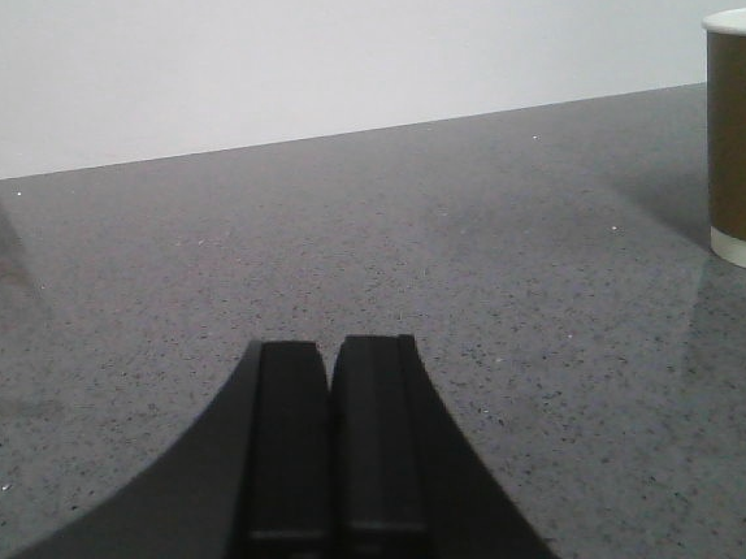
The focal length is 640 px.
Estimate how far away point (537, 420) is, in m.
0.27
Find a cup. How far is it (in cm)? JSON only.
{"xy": [732, 29], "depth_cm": 32.0}
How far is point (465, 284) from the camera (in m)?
0.38
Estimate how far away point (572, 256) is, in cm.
39.2
